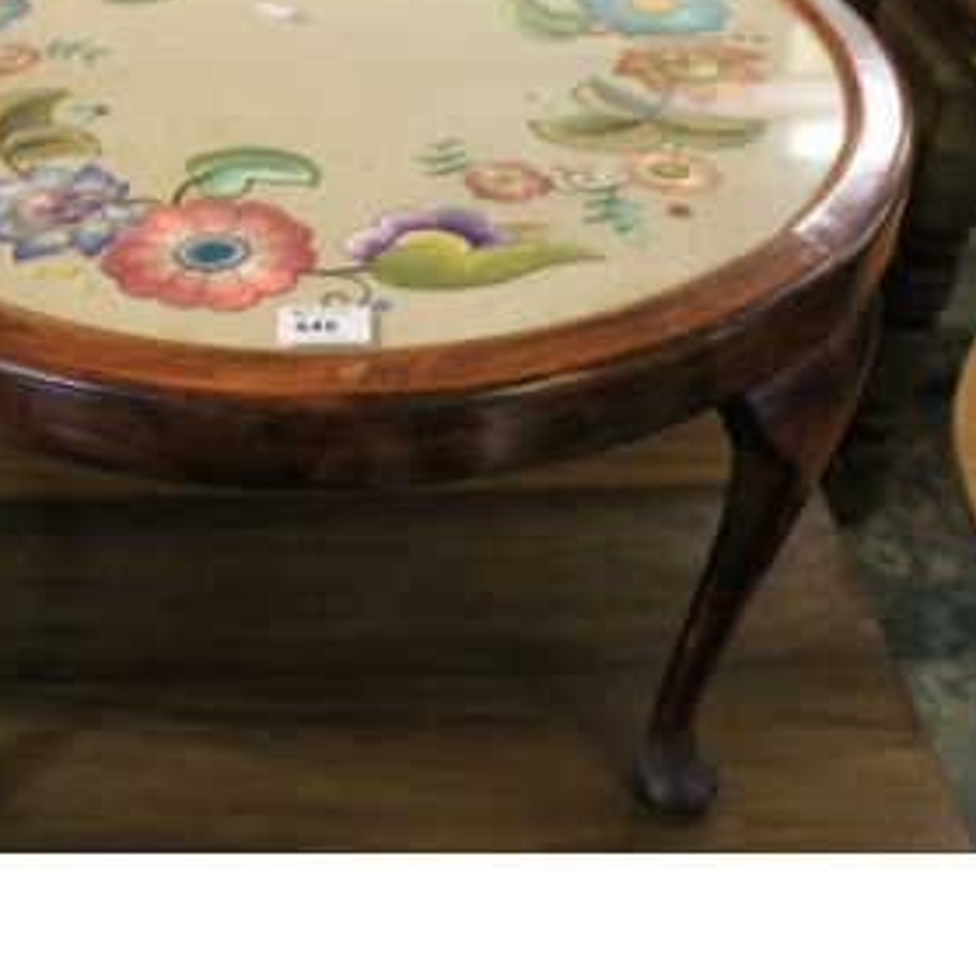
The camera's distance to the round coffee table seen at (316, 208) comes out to 1.3 m.
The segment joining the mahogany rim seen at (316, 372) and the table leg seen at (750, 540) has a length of 0.3 m.
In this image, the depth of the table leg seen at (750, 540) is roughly 1.4 m.
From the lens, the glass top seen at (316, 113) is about 1.4 m away.
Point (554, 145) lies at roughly 1.4 m from the camera.
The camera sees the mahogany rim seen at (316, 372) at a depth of 1.2 m.
